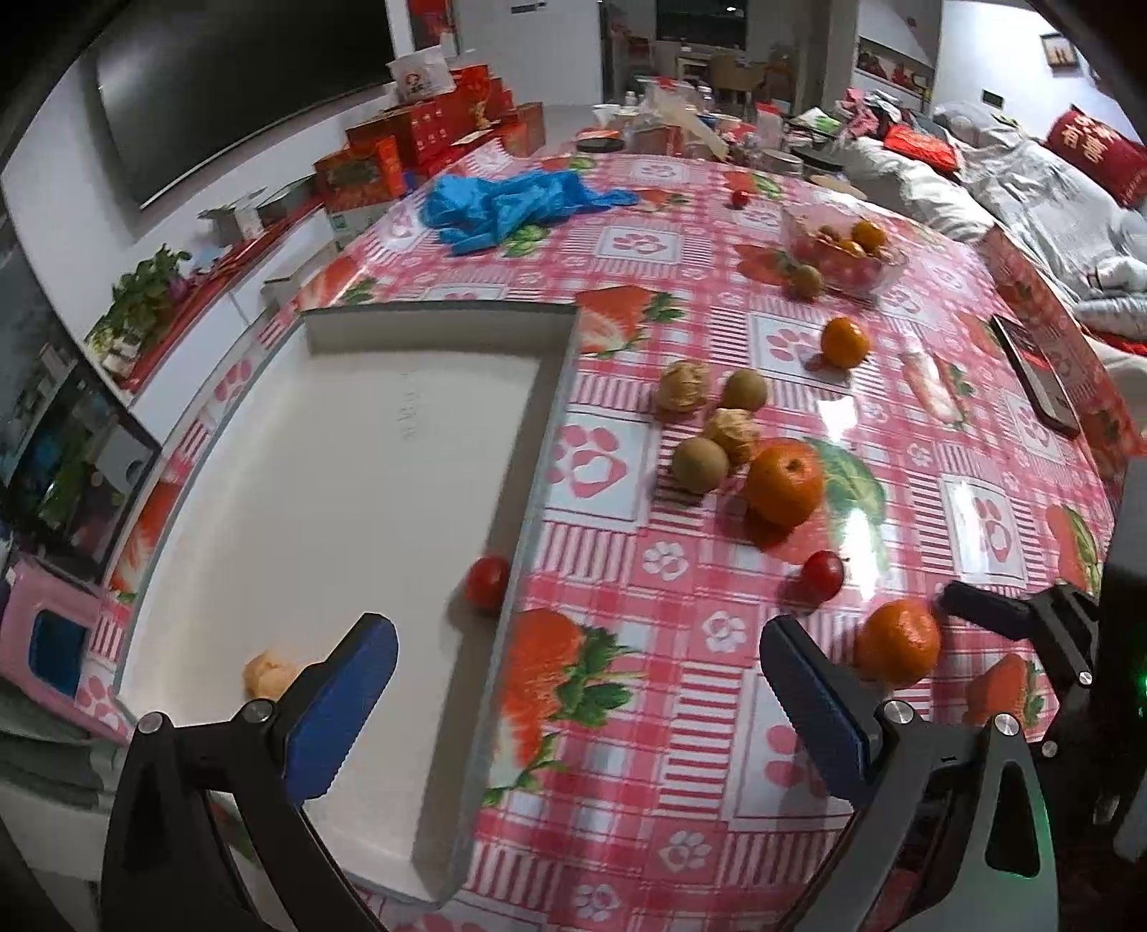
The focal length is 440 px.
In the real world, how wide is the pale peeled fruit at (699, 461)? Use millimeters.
approx. 26 mm
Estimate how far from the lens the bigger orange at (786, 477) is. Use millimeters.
approx. 176 mm
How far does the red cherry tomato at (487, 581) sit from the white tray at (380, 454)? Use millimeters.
approx. 108 mm
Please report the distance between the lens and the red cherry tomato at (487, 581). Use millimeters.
approx. 165 mm
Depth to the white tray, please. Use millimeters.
approx. 224 mm
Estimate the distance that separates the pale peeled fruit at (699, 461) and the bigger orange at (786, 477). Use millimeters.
approx. 40 mm
